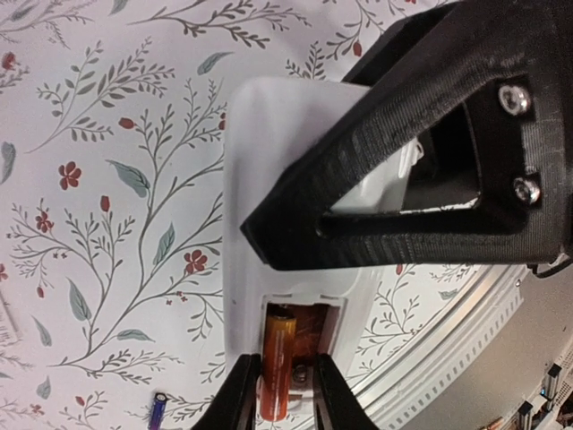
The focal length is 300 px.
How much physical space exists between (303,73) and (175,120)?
8.5 cm

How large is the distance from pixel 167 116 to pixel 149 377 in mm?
184

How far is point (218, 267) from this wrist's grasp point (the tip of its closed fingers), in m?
0.106

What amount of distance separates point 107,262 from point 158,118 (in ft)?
0.309

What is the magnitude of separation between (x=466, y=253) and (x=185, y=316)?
177 mm

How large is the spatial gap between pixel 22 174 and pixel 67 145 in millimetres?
38

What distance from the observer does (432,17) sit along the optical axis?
73 mm

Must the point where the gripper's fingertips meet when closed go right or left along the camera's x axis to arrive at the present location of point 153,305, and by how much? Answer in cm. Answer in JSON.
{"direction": "left", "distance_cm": 8.6}

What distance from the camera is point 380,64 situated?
0.081m

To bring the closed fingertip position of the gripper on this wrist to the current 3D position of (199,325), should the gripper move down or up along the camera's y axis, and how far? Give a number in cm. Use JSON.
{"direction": "down", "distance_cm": 2.6}

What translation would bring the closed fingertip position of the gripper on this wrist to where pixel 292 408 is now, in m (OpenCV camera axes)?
(0.003, 0.028, 0.014)

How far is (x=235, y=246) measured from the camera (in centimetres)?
8.0

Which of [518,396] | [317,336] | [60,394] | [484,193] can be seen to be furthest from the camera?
[518,396]

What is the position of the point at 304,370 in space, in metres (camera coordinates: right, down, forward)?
(0.008, 0.059, 0.101)

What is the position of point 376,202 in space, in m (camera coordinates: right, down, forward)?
(0.022, -0.002, 0.071)

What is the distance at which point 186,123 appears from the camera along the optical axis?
0.168m

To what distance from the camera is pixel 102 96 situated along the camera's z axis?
5.90 inches

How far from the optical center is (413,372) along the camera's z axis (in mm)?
264

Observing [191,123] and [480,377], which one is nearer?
[191,123]

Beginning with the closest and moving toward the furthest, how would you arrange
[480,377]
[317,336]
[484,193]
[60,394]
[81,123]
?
[484,193], [317,336], [81,123], [60,394], [480,377]

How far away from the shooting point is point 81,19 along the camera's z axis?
0.441ft

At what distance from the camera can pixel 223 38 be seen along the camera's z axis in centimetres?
16.3

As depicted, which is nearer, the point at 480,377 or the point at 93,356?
the point at 93,356

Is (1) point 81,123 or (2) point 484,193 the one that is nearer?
(2) point 484,193

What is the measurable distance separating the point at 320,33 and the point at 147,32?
11.1cm

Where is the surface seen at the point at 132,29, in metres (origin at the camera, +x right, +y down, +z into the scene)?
(-0.091, -0.109, 0.146)

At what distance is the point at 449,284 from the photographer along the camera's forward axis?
0.831 feet
